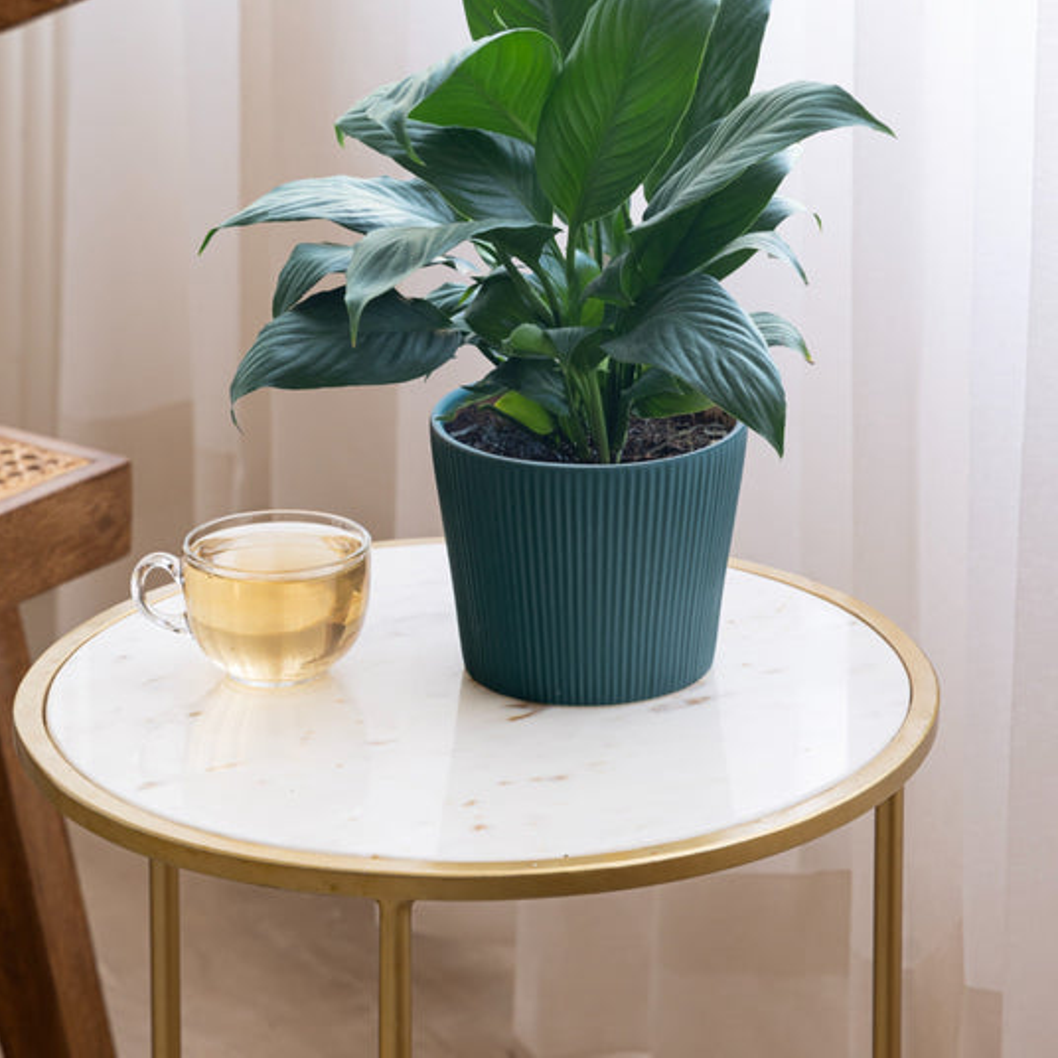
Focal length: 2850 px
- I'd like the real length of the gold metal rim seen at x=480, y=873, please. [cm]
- 36.4 cm
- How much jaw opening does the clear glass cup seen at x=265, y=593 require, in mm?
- 111 mm
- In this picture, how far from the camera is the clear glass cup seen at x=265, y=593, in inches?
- 52.2 in
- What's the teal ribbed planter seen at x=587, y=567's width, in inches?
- 5.1 in
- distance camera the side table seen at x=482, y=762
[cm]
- 129.1 cm
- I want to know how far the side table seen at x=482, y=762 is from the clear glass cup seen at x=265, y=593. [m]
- 0.129 m
